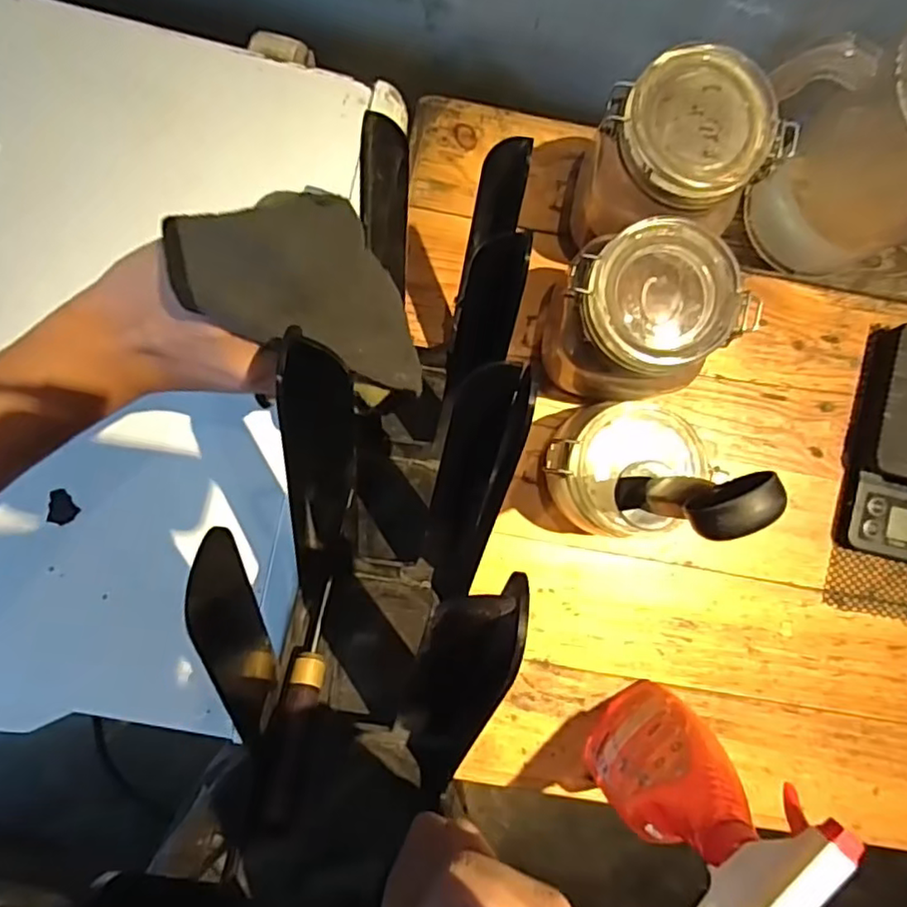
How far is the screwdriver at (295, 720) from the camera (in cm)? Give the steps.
Edge pixels: (330, 576), (264, 829)
Real size parallel to the image plane ≈ 14.4 cm
Size in pixels = √((330 - 264)² + (829 - 576)²) = 261 px
Focal length ≈ 630 px
Distance = focal length × real size / size in pixels = 630 × 14.4 / 261 = 34.8 cm
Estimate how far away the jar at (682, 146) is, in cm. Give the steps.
Edge pixels: (586, 152), (792, 151)
Real size parallel to the image plane ≈ 15.2 cm
Size in pixels = √((792 - 586)² + (152 - 151)²) = 206 px
Distance = focal length × real size / size in pixels = 630 × 15.2 / 206 = 46.5 cm
